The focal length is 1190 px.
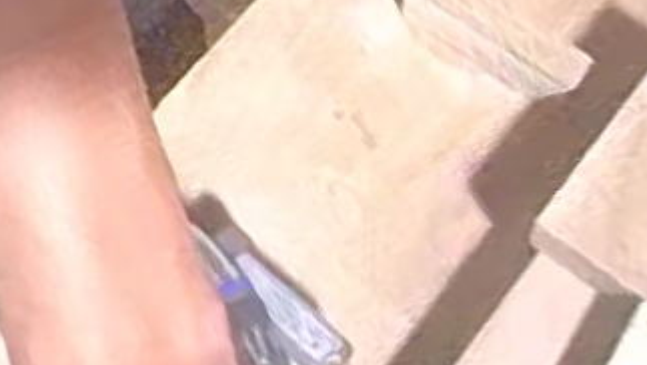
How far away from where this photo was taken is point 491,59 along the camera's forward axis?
459 mm

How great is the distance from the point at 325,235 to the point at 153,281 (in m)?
0.162

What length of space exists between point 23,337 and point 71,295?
17 millimetres

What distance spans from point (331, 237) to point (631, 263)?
12.5 centimetres

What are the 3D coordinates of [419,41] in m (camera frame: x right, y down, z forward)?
(0.038, -0.056, 0.469)

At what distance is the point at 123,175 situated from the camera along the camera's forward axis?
29.4 centimetres

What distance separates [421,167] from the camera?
0.456m

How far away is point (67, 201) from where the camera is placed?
0.292 m

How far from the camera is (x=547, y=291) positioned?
387mm

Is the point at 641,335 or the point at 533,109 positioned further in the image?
the point at 533,109

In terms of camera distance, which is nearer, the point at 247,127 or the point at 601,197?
the point at 601,197

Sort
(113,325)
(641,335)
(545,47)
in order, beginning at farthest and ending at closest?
(545,47), (641,335), (113,325)

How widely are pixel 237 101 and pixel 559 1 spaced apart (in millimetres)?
132

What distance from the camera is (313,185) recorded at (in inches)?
18.12

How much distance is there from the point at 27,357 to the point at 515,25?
0.241 metres

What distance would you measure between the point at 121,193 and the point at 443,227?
0.599 ft

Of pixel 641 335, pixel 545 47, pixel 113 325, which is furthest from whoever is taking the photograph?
pixel 545 47

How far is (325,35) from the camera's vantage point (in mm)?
473

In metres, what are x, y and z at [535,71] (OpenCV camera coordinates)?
(0.081, -0.042, 0.450)

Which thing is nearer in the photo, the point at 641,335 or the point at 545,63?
the point at 641,335

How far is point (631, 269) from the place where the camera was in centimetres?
37.1

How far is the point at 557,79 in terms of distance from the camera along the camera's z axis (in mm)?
445

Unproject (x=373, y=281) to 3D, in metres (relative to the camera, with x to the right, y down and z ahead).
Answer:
(0.019, 0.037, 0.450)
